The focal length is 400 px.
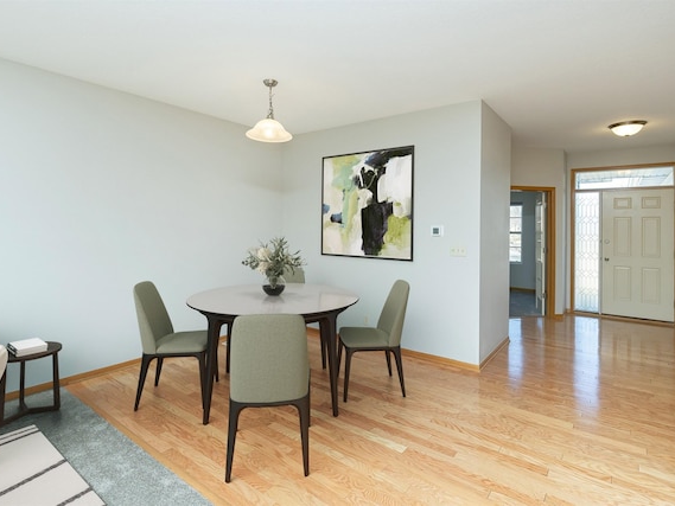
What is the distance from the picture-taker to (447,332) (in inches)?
152

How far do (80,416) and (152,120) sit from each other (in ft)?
8.60

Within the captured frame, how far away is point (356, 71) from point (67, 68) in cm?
222

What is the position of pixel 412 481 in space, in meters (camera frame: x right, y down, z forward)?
(0.39, 1.19, 2.05)

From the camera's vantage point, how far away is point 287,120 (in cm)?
439

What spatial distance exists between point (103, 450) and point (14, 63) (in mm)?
2836

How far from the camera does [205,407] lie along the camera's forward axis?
8.61 feet

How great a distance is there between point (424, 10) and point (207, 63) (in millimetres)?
1614

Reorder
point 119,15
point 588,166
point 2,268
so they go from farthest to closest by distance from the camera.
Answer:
point 588,166 → point 2,268 → point 119,15

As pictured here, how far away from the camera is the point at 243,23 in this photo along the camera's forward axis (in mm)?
2330

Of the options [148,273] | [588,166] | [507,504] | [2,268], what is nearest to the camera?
[507,504]

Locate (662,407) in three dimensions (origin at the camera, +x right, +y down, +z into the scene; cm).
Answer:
(243, 115, 290)

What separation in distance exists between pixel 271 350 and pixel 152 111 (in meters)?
2.93

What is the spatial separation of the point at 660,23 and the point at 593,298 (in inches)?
191

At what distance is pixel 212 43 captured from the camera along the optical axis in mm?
2591

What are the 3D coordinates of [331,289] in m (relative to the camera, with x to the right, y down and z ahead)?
(-0.05, 0.32, 3.45)

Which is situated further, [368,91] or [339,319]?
[339,319]

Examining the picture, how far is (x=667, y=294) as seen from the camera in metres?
5.50

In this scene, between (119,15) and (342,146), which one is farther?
(342,146)

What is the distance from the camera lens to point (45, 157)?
3.16 m

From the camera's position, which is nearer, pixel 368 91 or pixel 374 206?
pixel 368 91

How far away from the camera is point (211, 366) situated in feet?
8.55

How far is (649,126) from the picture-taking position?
14.4 ft
